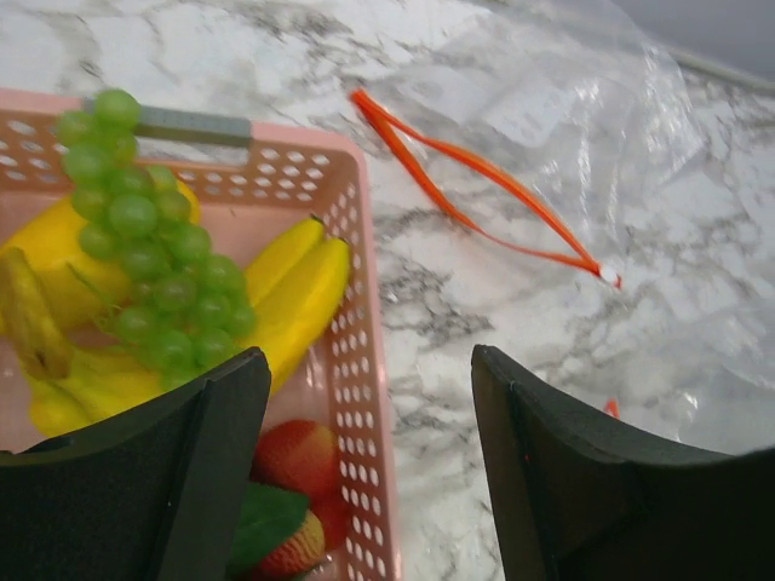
- the orange zip strip @ (383, 121) actual length: 0.21 m.
- the red strawberry @ (297, 454) observed depth: 0.23 m.
- the orange zip strip @ (383, 121) observed depth: 0.38 m.
- 3D distance between the orange zip strip @ (383, 121) and the pink slotted basket @ (299, 172): 0.12 m.
